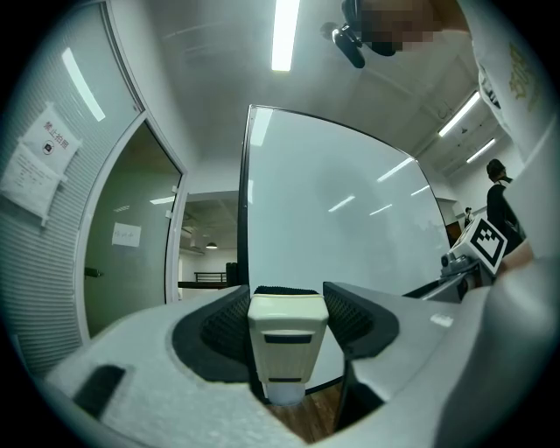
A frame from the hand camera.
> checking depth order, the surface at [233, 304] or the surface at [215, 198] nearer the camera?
surface at [233, 304]
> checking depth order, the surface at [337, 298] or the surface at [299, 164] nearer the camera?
surface at [337, 298]
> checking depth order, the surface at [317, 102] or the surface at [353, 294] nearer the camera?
surface at [353, 294]
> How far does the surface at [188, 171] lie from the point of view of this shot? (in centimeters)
158.1
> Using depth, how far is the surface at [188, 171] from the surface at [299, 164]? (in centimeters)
188.2
